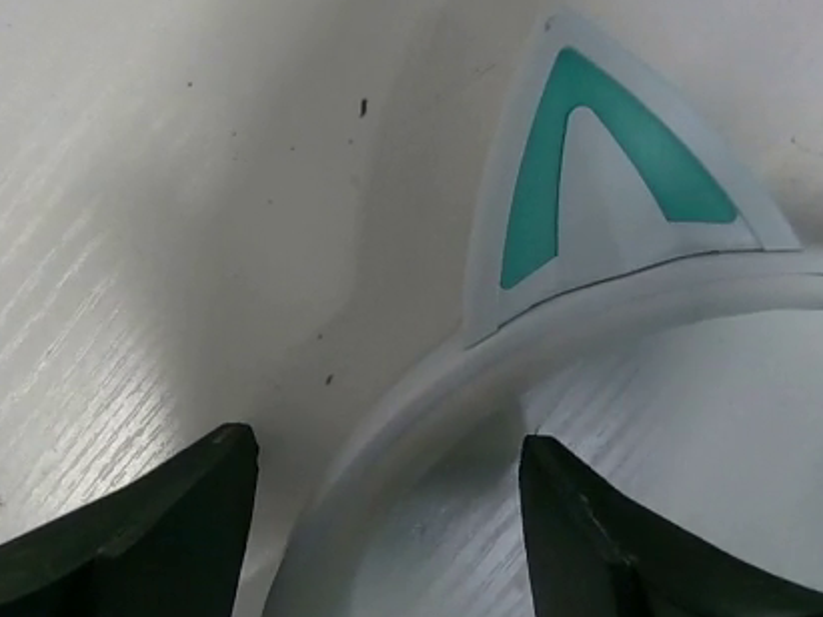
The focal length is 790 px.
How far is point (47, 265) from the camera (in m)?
0.139
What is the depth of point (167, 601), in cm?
10.2
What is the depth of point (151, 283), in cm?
14.2
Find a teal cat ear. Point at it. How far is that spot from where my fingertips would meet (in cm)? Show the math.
Where the fingertips would meet: pixel (382, 448), depth ≈ 14.9 cm
Teal cat ear: pixel (607, 183), depth ≈ 12.0 cm
Forward = object depth − fingertip depth = 12.0 − 14.9 = -2.9 cm
Right of the fingertips ≈ 3.6 cm
Down from the fingertips ≈ -4.4 cm
Straight-line distance = √(forward² + right² + down²) = √((-2.9)² + 3.6² + (-4.4)²) = 6.4 cm
